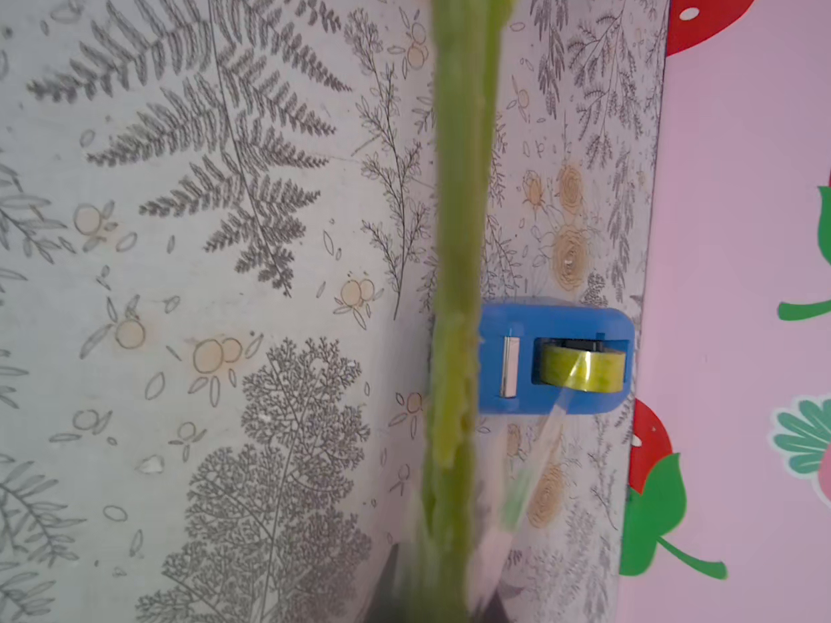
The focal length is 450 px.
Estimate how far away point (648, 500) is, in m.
0.401
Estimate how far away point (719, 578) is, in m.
0.358
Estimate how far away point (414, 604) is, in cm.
7.6
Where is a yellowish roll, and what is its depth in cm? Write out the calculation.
Position in the image: (587, 370)
Edge pixels: (540, 364), (623, 373)
Span in the image = √((623 - 540)² + (373 - 364)²) = 83 px
Actual span ≈ 4.2 cm
Distance from the camera = focal length · actual span / span in the image = 450 · 4.2 / 83 = 22.8 cm
